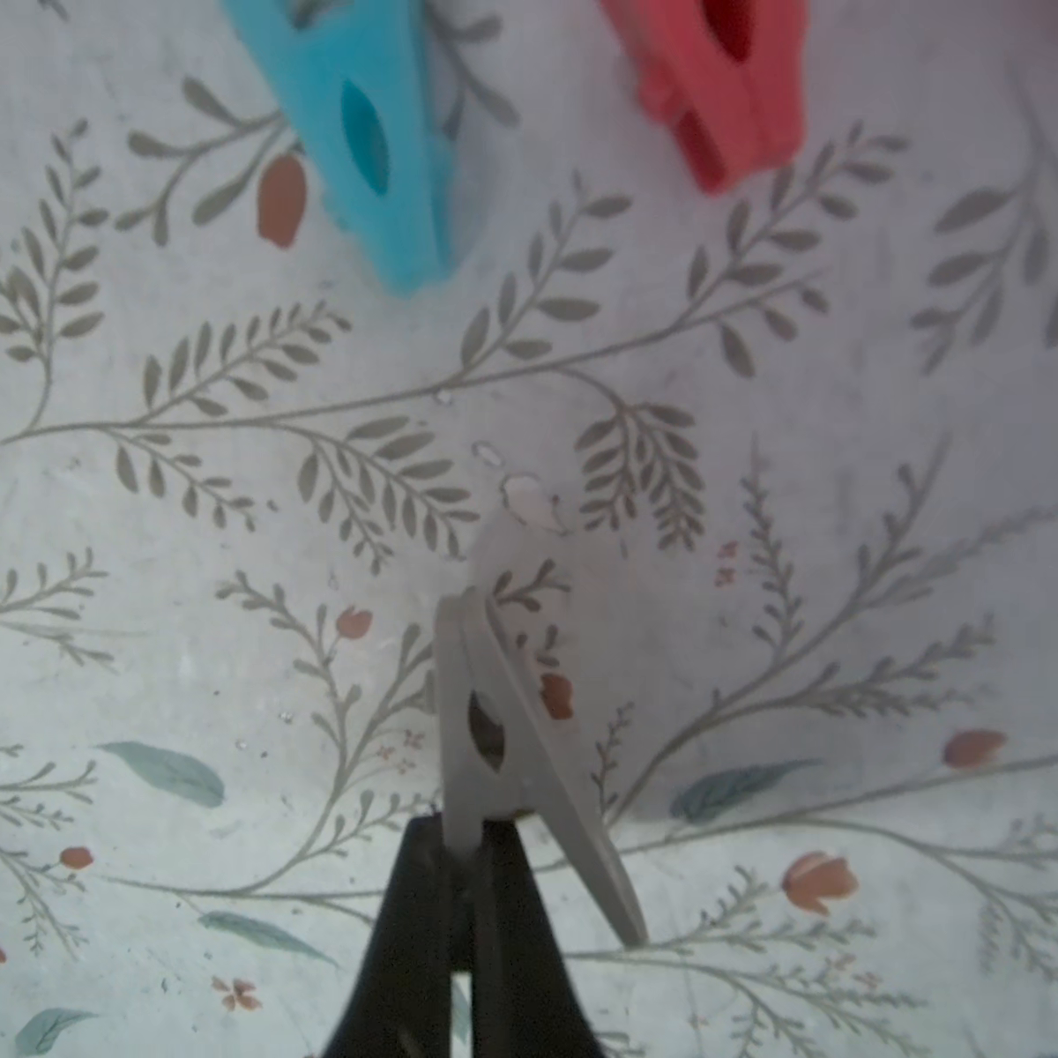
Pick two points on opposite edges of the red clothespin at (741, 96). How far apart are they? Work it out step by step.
Actual span ≈ 1.7 cm
Opposite edges: (638, 96), (802, 96)
Span in pixels = 802 - 638 = 164 px
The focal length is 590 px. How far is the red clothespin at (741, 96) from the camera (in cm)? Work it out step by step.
Depth = focal length × actual span / span in pixels = 590 × 1.7 / 164 = 6.1 cm
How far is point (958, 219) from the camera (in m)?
0.07
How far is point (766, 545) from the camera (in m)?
0.09
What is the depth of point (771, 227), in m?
0.07
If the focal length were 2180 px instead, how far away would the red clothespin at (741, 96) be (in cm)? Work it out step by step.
Depth = focal length × actual span / span in pixels = 2180 × 1.7 / 164 = 22.6 cm
